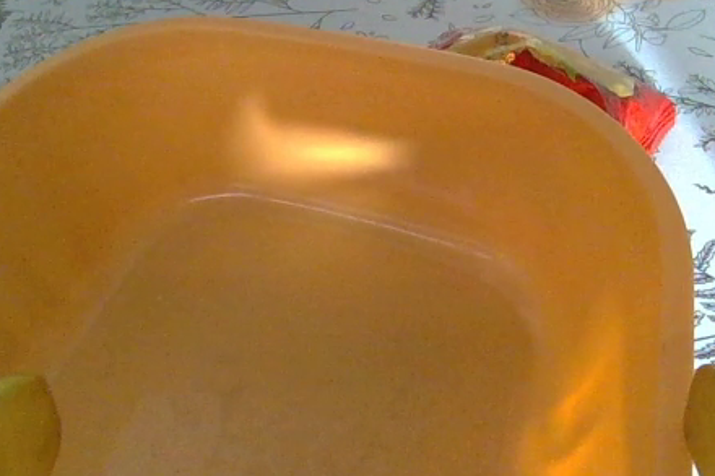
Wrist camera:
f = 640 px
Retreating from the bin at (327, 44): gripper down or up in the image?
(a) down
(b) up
(a) down
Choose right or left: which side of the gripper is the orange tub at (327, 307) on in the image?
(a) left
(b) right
(a) left
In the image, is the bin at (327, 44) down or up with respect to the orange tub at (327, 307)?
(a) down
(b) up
(b) up
